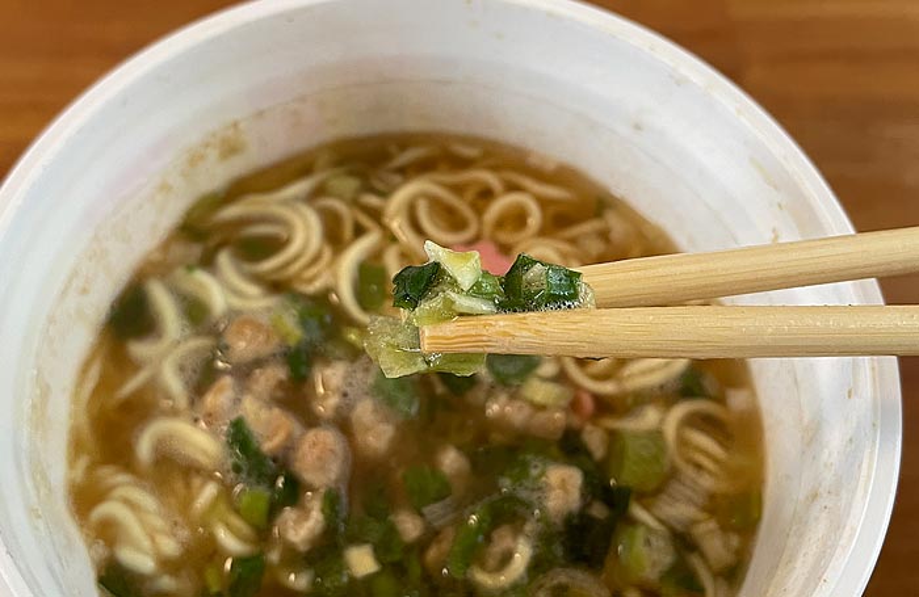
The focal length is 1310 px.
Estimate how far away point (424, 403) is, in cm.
21.7
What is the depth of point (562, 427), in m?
0.215
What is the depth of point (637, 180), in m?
0.227
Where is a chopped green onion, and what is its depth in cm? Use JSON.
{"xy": [540, 286], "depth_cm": 17.2}
